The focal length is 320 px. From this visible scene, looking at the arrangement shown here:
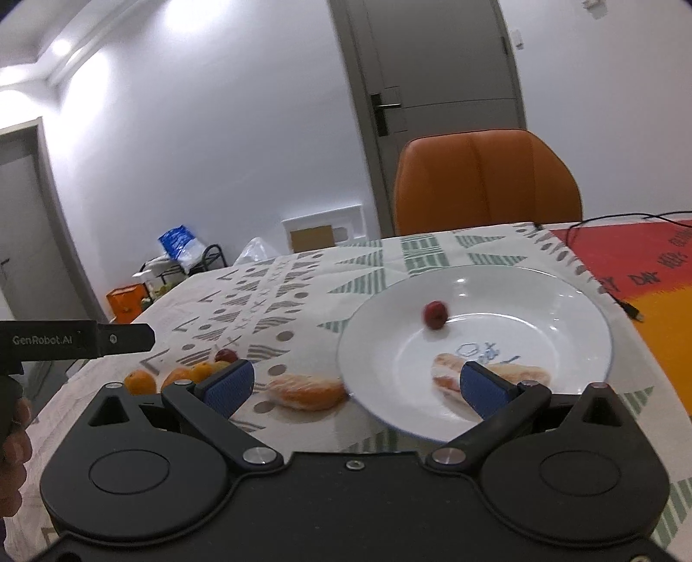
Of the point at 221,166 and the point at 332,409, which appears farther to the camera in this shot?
the point at 221,166

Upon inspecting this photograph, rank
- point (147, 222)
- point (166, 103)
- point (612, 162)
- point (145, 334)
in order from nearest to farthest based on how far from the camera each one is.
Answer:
point (145, 334) → point (612, 162) → point (166, 103) → point (147, 222)

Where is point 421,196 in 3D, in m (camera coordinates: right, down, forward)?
(0.149, -0.203, 0.703)

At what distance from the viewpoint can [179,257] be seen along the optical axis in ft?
5.840

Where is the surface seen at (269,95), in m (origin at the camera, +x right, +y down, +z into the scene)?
(-0.473, -1.053, 1.517)

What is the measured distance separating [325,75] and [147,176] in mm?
1366

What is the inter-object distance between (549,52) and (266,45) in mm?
1442

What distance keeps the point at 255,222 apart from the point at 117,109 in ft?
4.698

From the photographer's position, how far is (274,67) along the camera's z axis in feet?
4.726

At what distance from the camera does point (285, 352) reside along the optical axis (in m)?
0.316

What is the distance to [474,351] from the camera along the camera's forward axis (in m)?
0.253

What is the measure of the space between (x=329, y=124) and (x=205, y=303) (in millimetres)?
1416

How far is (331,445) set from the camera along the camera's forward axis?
203mm

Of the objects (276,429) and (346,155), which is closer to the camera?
(276,429)

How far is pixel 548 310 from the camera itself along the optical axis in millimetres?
246

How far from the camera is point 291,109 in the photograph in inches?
60.99

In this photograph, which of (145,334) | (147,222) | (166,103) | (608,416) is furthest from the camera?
(147,222)

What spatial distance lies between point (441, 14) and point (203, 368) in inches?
74.08

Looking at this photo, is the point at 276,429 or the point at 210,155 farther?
the point at 210,155

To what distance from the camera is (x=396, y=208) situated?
0.694 m

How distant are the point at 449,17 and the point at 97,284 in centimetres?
324.4

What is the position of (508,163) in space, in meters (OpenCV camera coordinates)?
(0.389, -0.311, 0.711)

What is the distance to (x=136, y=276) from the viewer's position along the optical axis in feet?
6.149
